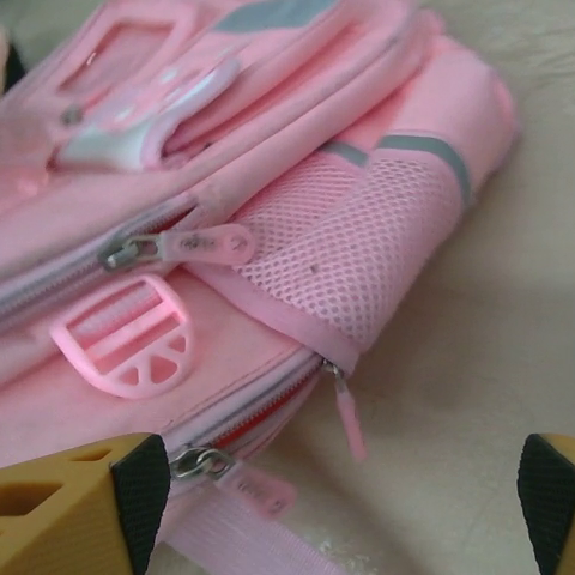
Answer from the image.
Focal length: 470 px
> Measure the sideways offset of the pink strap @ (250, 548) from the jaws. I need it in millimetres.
38 mm left
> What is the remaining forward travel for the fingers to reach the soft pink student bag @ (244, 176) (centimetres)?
approximately 10.4 cm
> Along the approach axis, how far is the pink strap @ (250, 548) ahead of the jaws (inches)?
approximately 2.1 in
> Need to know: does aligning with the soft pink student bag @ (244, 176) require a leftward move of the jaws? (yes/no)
yes
